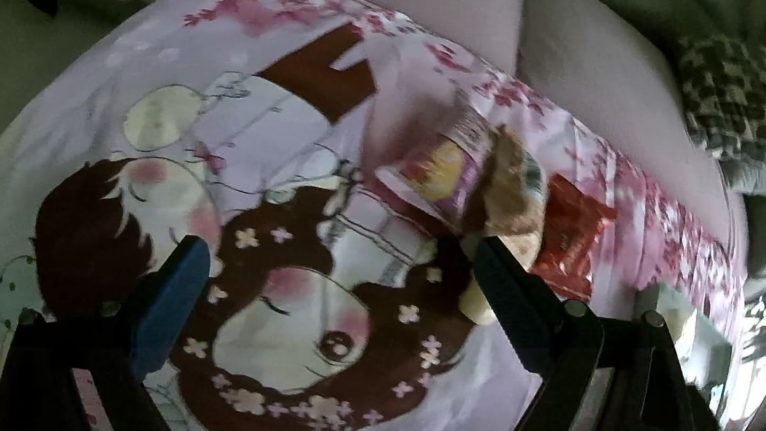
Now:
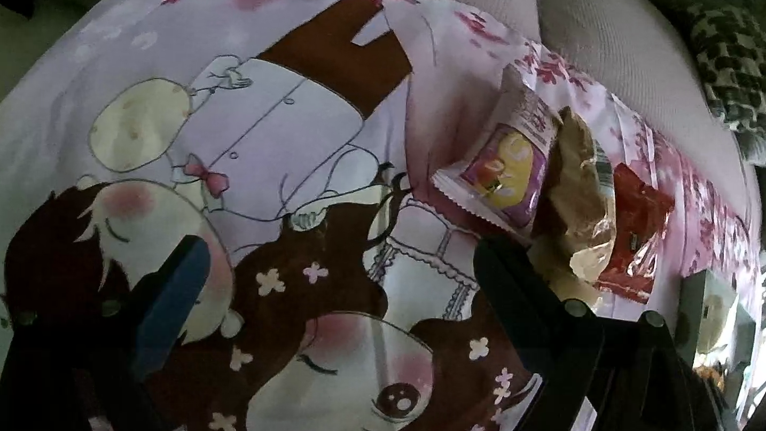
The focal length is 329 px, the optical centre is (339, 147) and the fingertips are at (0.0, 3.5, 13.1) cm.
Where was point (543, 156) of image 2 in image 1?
[474, 162]
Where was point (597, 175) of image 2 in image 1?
[523, 180]
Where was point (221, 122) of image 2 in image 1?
[224, 120]
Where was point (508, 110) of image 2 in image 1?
[447, 124]
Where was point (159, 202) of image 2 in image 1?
[172, 175]
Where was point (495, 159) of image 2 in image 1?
[427, 160]
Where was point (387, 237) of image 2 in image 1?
[338, 215]
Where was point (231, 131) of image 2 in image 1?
[230, 127]
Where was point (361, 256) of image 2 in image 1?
[316, 226]
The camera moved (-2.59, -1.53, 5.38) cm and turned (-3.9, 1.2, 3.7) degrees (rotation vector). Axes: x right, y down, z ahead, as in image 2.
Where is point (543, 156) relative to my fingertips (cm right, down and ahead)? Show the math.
Same point in image 1: (474, 162)
Lens distortion: too large to triangulate
Estimated depth ≈ 15.4 cm
Right of the camera ≈ 11.1 cm
Down from the camera ≈ 0.5 cm
Offset = (right, down, depth) - fingertips = (11.1, 0.5, 15.4) - (0.0, 3.5, 13.1) = (11.1, -3.0, 2.3) cm
Would closing now pinch that exact spot? no
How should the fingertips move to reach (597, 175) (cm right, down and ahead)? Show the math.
Same point in image 1: (523, 180)
Lens distortion: too large to triangulate
Estimated depth ≈ 14.2 cm
Right of the camera ≈ 14.5 cm
Down from the camera ≈ 1.5 cm
Offset = (right, down, depth) - fingertips = (14.5, 1.5, 14.2) - (0.0, 3.5, 13.1) = (14.5, -2.0, 1.1) cm
Would closing now pinch that exact spot? no
